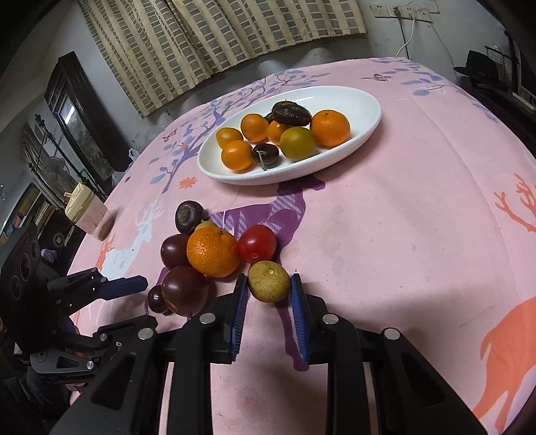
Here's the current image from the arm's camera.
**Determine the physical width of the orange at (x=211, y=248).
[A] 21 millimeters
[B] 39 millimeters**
[B]

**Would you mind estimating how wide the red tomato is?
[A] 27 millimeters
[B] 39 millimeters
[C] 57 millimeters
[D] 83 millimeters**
[A]

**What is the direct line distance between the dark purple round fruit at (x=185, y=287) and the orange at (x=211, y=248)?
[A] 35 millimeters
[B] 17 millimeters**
[A]

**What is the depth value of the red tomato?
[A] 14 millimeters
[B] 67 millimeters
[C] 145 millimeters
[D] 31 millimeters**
[C]

